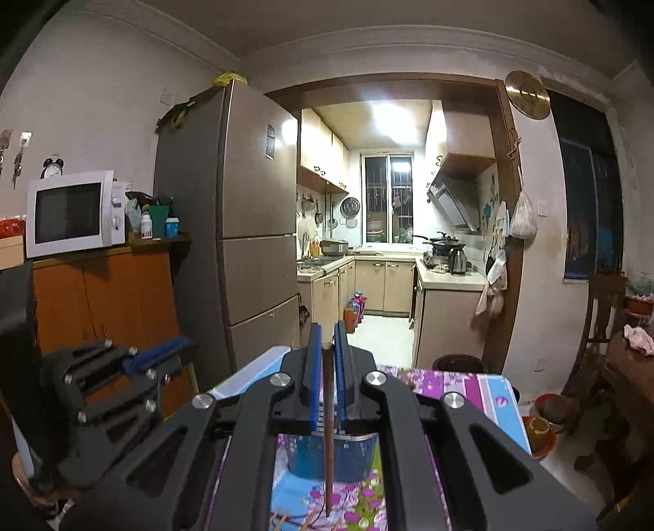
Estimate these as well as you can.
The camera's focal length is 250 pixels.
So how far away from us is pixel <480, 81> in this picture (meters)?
about 1.0 m

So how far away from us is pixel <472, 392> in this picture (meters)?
about 0.5 m

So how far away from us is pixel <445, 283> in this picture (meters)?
about 1.6 m

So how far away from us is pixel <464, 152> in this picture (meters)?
about 1.4 m

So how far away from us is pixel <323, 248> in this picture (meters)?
about 3.2 m

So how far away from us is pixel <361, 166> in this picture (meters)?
about 3.5 m

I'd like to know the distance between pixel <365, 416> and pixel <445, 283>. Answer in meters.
about 1.7 m

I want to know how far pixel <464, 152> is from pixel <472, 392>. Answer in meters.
about 1.5 m

